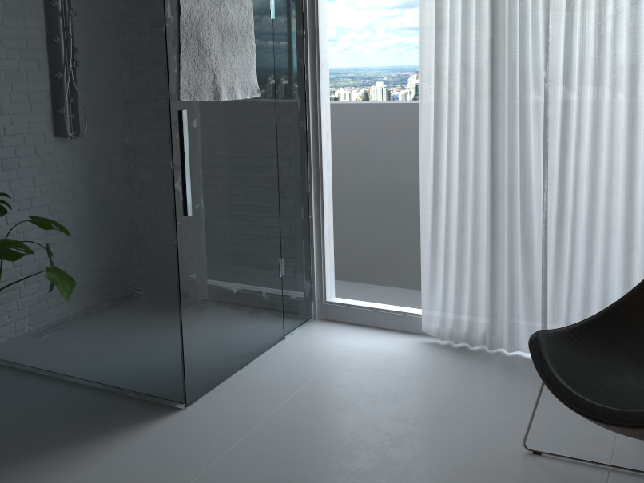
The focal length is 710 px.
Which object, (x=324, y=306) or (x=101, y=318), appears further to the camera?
(x=324, y=306)

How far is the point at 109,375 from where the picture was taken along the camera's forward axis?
3.27 meters

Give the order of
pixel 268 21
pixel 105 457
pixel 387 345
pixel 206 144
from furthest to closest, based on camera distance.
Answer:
pixel 387 345
pixel 268 21
pixel 206 144
pixel 105 457

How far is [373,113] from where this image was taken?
374 cm

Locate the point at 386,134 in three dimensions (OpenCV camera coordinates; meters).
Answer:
(0.34, -0.57, 3.74)

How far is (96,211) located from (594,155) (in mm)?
2223

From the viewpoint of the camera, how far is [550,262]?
3400 mm

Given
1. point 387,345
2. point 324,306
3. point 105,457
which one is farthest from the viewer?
point 324,306

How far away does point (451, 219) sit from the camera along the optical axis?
3.56 m

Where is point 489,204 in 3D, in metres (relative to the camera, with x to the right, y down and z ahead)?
(0.82, -0.18, 3.46)

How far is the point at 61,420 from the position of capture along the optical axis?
303cm

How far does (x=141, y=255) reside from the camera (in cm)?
303

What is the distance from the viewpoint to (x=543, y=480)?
99.9 inches

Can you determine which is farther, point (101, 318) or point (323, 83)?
point (323, 83)

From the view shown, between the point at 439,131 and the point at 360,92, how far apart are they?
54 cm

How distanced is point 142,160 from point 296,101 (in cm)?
109

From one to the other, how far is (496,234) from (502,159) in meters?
0.36

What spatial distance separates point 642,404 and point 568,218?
3.58 feet

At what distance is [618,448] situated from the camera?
8.93 feet

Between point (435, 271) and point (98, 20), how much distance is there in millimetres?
2005

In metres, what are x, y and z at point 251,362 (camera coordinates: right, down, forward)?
(-0.35, 0.59, 3.55)

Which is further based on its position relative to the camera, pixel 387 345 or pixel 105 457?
pixel 387 345

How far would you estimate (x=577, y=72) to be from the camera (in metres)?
3.15
